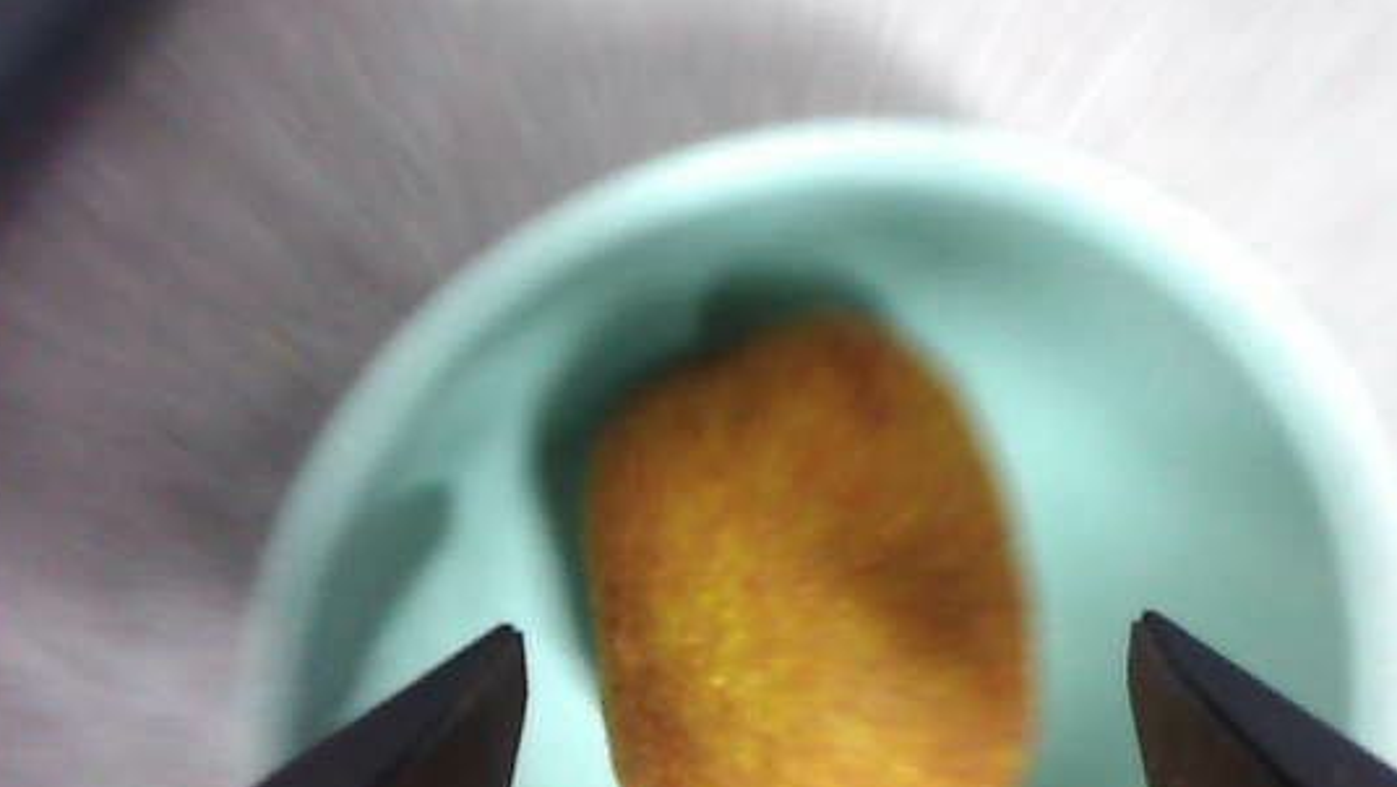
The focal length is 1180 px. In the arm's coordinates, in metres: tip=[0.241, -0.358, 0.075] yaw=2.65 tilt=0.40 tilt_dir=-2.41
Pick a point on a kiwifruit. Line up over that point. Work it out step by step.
Kiwifruit: pixel (809, 611)
Going straight down, the gripper lands at: (833, 641)
Gap right in the picture: about -0.002 m
Gap up in the picture: about 0.004 m
Picture right, in the arm's axes = (cos(yaw), sin(yaw)) = (cos(2.65), sin(2.65)) = (-0.882, 0.472)
Picture up, in the arm's axes = (-sin(yaw), cos(yaw)) = (-0.472, -0.882)
Move = gap right * picture right + gap up * picture up = -0.002 * (-0.882, 0.472) + 0.004 * (-0.472, -0.882) = (0.000, -0.004) m
Goal = tip + move = (0.241, -0.358) + (0.000, -0.004) = (0.241, -0.362) m
Length of the move = sqrt(0.000^2 + (-0.004)^2) = 0.004 m
Lined up before the move (within 0.02 m)? 0.004 < 0.02, so yes
